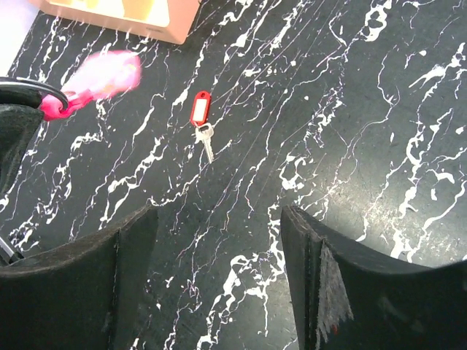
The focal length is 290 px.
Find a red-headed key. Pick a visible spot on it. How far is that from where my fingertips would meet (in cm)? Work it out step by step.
Where the fingertips would meet: pixel (218, 210), depth ≈ 14.9 cm
Red-headed key: pixel (201, 103), depth ≈ 38.1 cm
Ahead = object depth - fingertip depth = 38.1 - 14.9 = 23.2 cm
Right of the fingertips ≈ -3.5 cm
Down from the fingertips ≈ -11.5 cm
Straight-line distance = √(ahead² + right² + down²) = √(23.2² + (-3.5)² + (-11.5)²) = 26.1 cm
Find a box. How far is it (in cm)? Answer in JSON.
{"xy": [176, 23], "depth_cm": 38.0}
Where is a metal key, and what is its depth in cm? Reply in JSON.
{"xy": [205, 131], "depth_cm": 37.4}
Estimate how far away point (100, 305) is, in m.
0.08
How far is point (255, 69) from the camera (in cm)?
36.4
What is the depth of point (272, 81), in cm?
35.4
